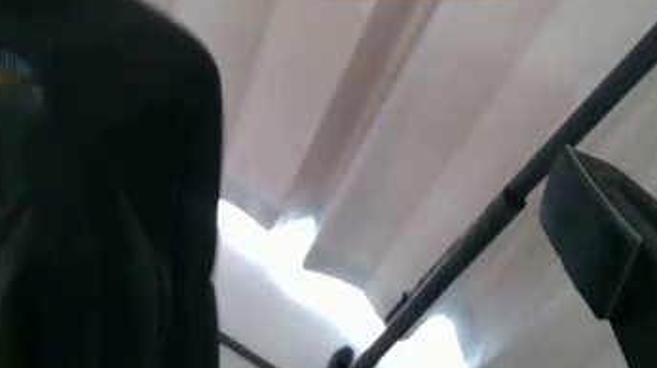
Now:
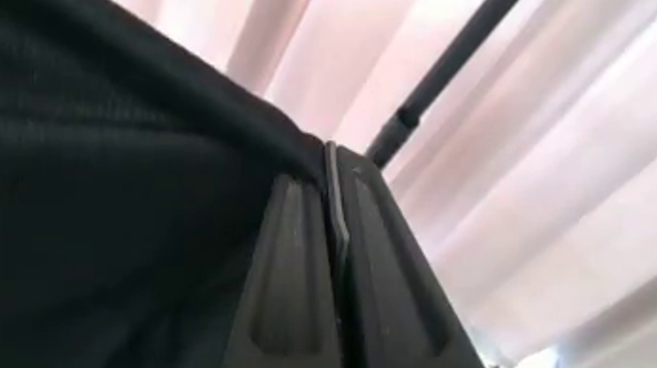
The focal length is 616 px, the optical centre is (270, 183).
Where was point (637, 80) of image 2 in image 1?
out of view
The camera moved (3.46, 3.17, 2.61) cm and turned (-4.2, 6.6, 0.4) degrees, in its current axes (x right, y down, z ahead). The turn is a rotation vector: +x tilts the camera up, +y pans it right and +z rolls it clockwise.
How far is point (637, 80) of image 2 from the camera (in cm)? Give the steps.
In image 1: out of view, so can't triangulate
Estimated depth ≈ 85.3 cm
